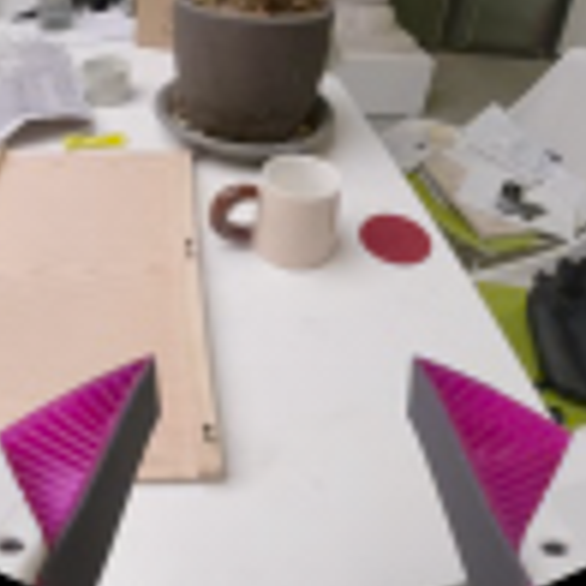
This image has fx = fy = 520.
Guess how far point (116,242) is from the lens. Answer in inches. I'd estimate 22.0 in.
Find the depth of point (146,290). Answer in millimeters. Around 518 mm.
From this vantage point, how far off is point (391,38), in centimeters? Somewhere near 228.3 cm.
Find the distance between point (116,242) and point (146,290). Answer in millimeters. Around 83 mm.
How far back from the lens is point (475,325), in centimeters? Around 54.5 cm.
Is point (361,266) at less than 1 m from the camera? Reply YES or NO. YES
